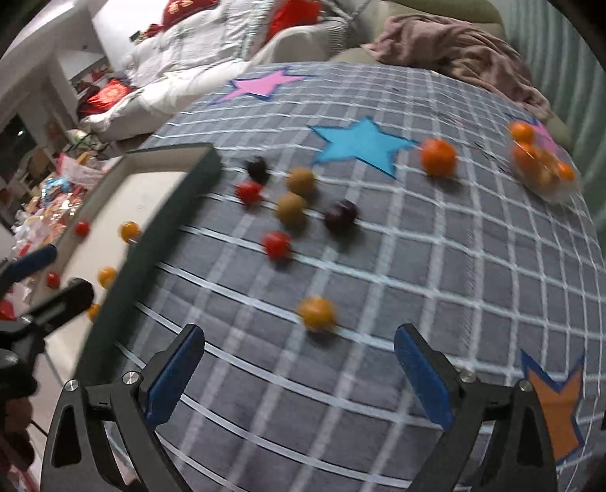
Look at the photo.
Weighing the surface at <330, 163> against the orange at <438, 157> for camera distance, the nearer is the orange at <438, 157>.
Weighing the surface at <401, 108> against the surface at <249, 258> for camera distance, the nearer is the surface at <249, 258>.
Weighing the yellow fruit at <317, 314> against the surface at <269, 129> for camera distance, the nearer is the yellow fruit at <317, 314>.
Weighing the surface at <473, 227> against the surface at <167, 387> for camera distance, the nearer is the surface at <167, 387>.
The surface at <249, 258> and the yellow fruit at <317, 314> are 7.6 cm apart.
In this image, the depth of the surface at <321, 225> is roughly 19.2 cm.
